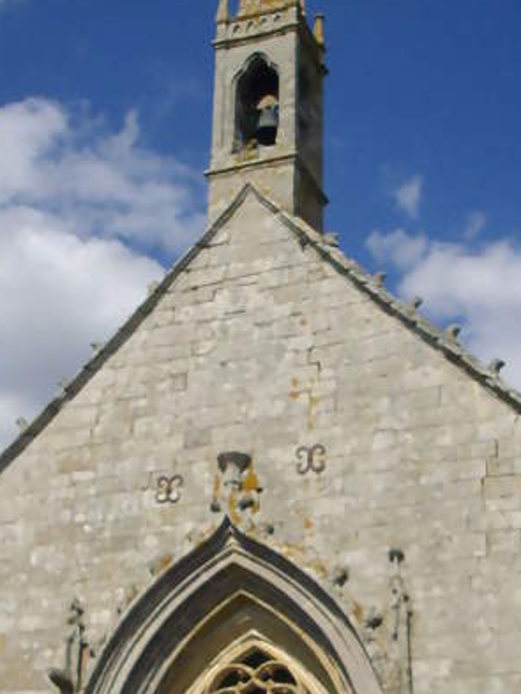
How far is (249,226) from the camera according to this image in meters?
19.4

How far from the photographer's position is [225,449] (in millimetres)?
18072

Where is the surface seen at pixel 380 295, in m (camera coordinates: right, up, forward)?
(1.37, 0.58, 17.95)

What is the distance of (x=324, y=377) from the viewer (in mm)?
17905

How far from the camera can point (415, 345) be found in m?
17.5

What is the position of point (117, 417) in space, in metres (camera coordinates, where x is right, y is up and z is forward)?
(-1.71, -0.85, 18.90)

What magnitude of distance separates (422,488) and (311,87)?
23.1ft

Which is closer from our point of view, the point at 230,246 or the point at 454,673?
the point at 454,673

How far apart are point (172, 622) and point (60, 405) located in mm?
3273

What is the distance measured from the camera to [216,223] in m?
19.6

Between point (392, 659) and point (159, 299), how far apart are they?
576 centimetres

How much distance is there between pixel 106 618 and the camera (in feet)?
58.2

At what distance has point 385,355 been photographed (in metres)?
17.6

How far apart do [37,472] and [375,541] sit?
453 centimetres

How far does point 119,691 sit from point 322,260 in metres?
5.50

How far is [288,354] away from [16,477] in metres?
3.69

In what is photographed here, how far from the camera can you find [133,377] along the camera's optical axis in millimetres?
19061

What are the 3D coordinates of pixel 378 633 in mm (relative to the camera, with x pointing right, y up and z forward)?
(1230, -2978, 16231)

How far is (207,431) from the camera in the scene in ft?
60.0

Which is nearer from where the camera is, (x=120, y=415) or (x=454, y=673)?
(x=454, y=673)
